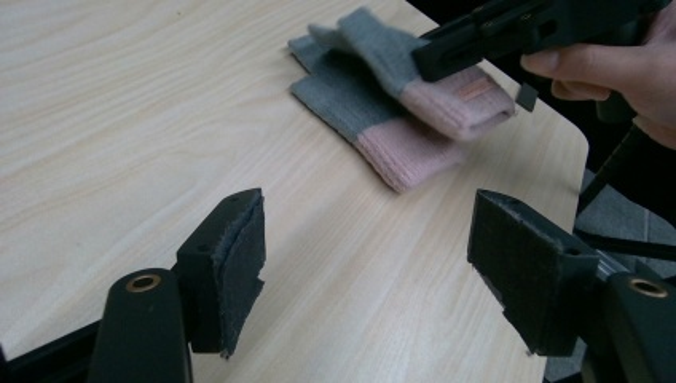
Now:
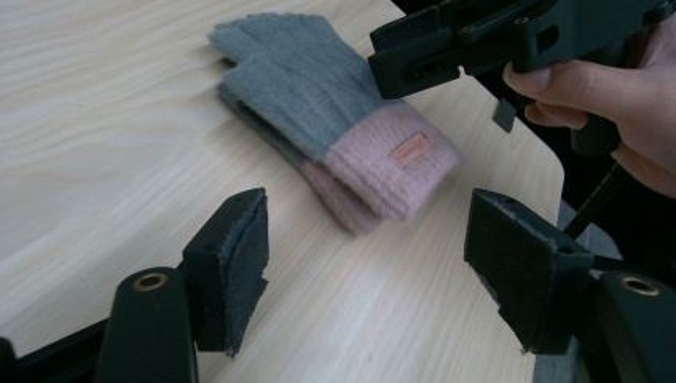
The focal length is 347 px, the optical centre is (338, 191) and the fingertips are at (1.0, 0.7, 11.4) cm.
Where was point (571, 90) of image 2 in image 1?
[575, 67]
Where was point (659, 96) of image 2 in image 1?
[650, 66]
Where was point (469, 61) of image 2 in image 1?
[490, 48]
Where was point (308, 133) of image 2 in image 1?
[347, 125]
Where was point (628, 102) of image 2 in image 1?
[624, 73]
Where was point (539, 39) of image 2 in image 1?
[540, 29]
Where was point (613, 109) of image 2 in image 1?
[611, 79]
